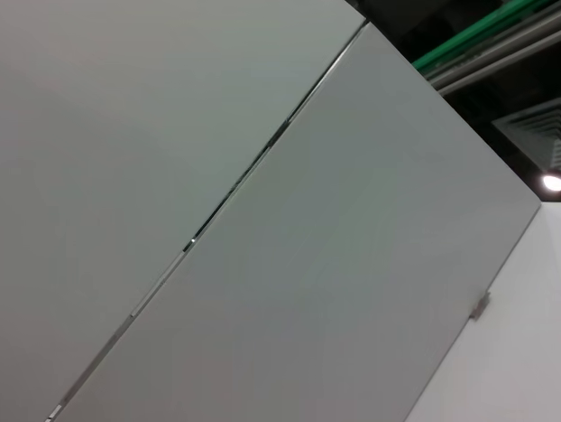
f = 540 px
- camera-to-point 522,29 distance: 225.1 centimeters
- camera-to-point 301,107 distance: 74.9 centimeters
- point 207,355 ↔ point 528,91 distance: 258.2 centimeters
